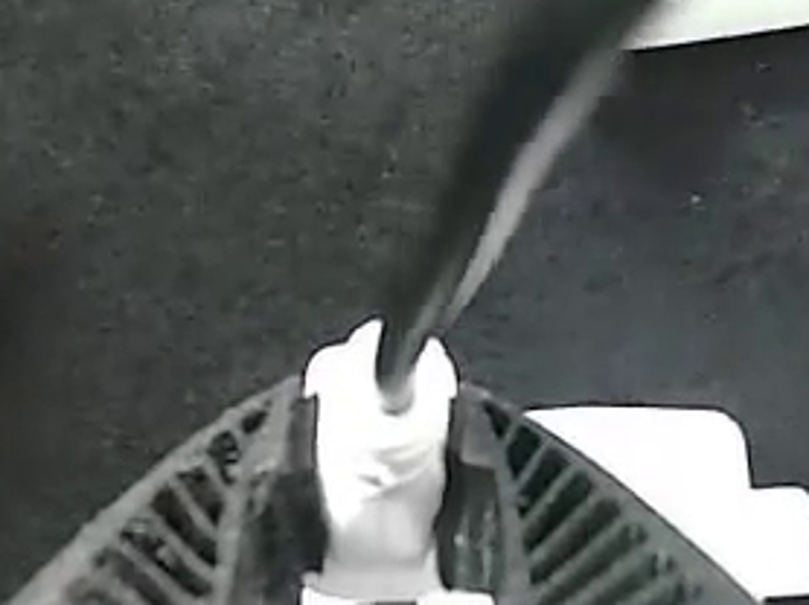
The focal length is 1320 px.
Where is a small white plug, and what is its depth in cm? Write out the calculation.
Position in the image: (373, 458)
Opposite edges: (315, 461), (443, 461)
Apparent span = 443 - 315 = 128 px
True span: about 1.2 cm
Distance from the camera = focal length * true span / apparent span = 1320 * 1.2 / 128 = 12.4 cm
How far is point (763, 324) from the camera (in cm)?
16.1
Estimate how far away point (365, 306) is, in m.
0.163
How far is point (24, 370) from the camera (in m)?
0.162
